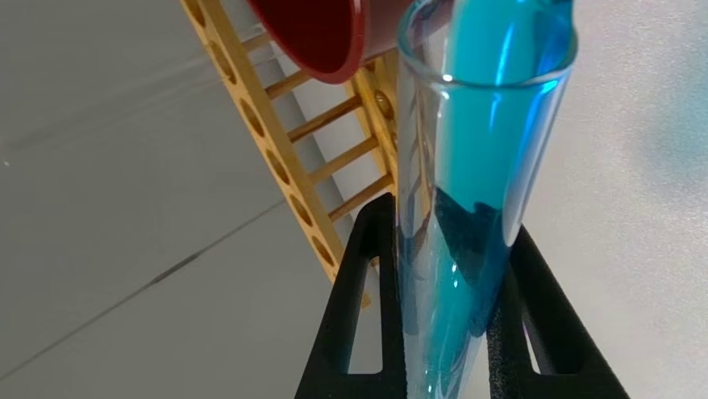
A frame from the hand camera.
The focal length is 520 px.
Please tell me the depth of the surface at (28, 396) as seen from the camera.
46.6 centimeters
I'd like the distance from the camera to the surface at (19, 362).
45.7 centimeters
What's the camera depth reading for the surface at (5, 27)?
39.7 centimeters
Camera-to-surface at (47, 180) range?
43.4 centimeters
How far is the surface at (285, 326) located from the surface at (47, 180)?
26.8 centimeters
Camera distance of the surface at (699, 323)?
20.1 centimeters
